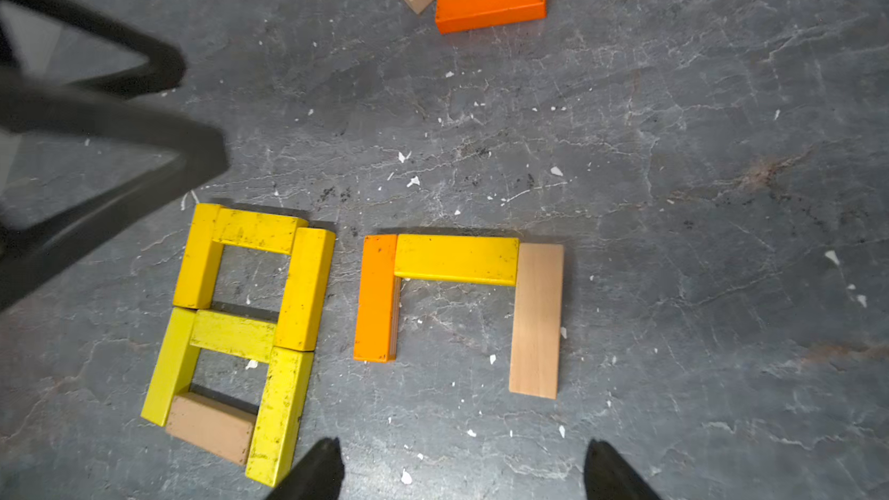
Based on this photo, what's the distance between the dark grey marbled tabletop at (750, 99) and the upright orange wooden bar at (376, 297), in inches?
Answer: 11.0
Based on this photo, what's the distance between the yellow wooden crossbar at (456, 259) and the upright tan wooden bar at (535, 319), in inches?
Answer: 2.6
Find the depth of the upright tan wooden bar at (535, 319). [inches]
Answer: 9.0
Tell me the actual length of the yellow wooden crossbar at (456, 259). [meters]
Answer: 0.090
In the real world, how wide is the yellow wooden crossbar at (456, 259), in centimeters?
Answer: 3.0
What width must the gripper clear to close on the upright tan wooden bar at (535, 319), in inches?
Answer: 1.2
